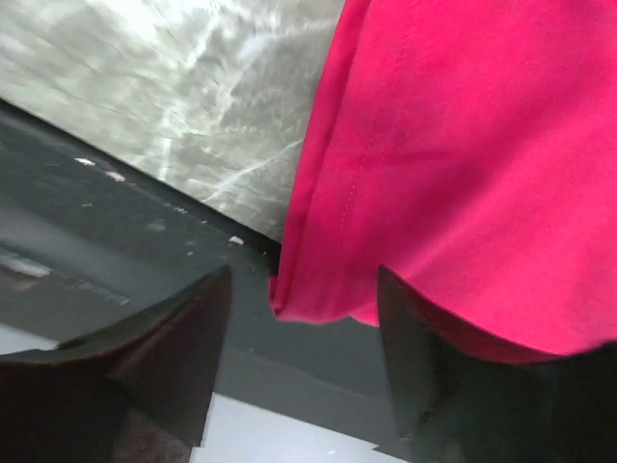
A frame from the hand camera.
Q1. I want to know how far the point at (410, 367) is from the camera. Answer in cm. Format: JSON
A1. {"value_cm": 9.2}

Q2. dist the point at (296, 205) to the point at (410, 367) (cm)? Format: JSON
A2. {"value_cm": 7.6}

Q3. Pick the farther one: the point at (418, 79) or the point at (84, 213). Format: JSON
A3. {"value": "point at (84, 213)"}

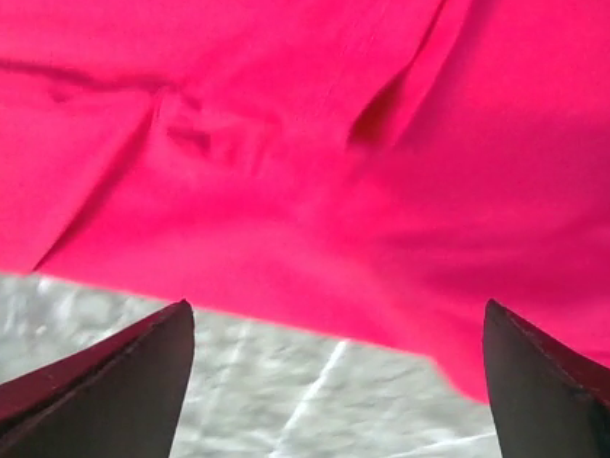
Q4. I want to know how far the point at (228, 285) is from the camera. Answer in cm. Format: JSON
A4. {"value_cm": 25.2}

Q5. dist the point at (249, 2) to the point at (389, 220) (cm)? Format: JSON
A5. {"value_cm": 9.0}

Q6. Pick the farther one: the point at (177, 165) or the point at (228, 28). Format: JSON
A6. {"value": "point at (177, 165)"}

